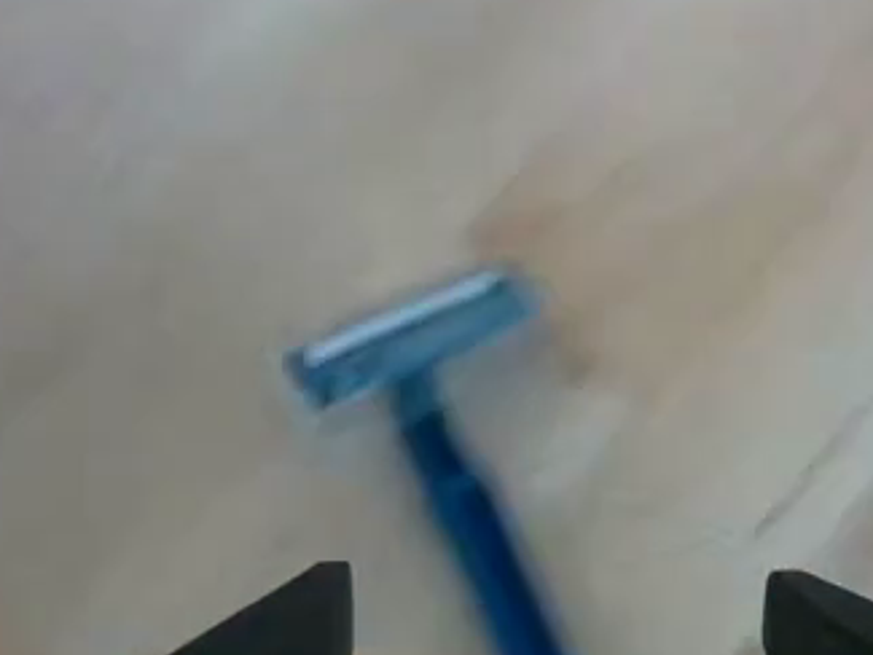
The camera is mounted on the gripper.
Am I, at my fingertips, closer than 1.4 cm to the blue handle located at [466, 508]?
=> No.
